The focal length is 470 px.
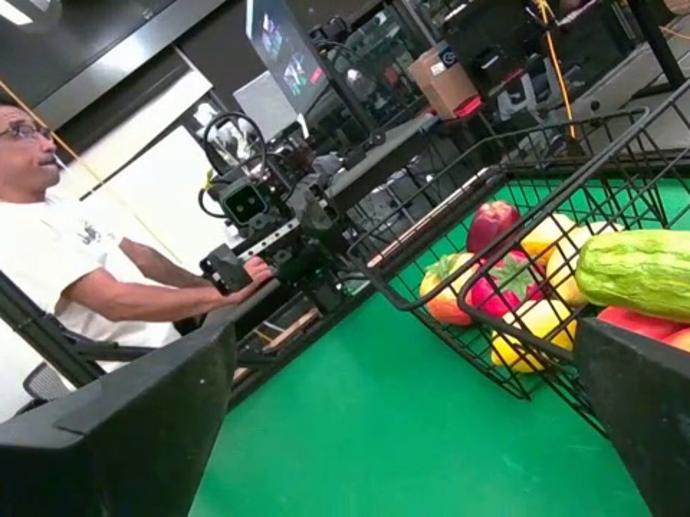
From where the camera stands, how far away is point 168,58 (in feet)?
12.993

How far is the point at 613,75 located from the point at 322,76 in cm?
337.3

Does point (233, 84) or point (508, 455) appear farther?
point (233, 84)

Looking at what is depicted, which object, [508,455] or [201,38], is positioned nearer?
[508,455]

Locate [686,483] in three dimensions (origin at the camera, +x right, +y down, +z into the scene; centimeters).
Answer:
(5.5, 3.7, 7.3)

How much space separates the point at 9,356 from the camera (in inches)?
118.45

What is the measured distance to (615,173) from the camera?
1.727ft

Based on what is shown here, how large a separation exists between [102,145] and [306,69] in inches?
130.84

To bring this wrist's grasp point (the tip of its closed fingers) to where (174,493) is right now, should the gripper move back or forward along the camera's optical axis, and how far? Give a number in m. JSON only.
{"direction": "back", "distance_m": 0.028}

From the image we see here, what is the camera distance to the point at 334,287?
0.780 m

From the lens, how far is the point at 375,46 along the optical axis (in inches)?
132.70

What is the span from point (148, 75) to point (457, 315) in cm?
421.4

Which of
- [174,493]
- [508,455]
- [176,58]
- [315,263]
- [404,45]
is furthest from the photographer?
[176,58]

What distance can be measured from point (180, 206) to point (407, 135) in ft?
9.255

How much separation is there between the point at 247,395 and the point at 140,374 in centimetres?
74.7

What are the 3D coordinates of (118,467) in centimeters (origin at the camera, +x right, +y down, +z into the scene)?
(-3.1, 2.9, 6.5)

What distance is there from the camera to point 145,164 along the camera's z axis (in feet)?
12.066

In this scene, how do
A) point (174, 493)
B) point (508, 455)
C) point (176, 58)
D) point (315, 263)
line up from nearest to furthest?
point (174, 493) → point (508, 455) → point (315, 263) → point (176, 58)

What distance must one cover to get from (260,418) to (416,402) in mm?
303

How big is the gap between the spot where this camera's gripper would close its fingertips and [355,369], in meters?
0.497

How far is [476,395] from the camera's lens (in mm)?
389

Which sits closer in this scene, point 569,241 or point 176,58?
point 569,241

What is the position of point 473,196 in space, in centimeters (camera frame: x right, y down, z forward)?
(23.5, -11.4, 84.3)

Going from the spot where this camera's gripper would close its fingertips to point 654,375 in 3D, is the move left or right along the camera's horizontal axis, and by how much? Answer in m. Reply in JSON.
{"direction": "right", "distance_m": 0.039}

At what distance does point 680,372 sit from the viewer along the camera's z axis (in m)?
0.074

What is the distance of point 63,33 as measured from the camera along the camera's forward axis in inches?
148.84

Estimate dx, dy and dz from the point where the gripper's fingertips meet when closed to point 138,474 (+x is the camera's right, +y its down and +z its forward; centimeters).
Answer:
(-4.6, 1.3, -3.9)
